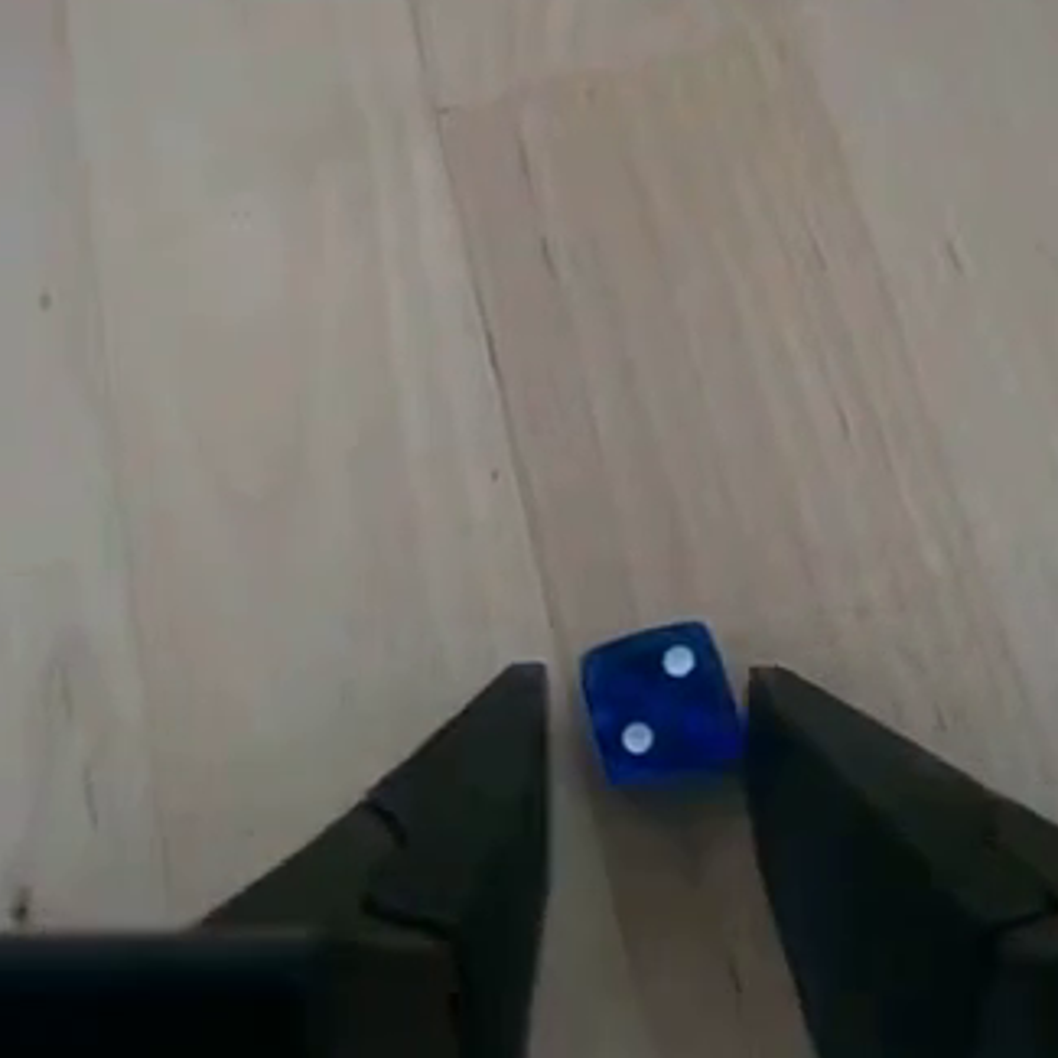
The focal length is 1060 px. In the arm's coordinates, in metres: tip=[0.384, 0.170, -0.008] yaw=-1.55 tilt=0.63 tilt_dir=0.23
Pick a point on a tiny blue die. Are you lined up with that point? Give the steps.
Tiny blue die: at (659, 708)
Spot straight below the gripper: (662, 712)
Offset right in the image ≈ 0.000 m
Offset up in the image ≈ 0.000 m
Image right, in the arm's axes = (cos(yaw), sin(yaw)) = (cos(-1.55), sin(-1.55)) = (0.021, -1.000)
Image up, in the arm's axes = (-sin(yaw), cos(yaw)) = (1.000, 0.021)
Move = offset right × image right + offset up × image up = 0.000 × (0.021, -1.000) + 0.000 × (1.000, 0.021) = (0.000, 0.000) m
New position = tip + move = (0.384, 0.170) + (0.000, 0.000) = (0.384, 0.170) m
Distance to move = √(0.000² + 0.000²) = 0.000 m
Lined up (within 0.02 m)? 0.000 < 0.02, so yes
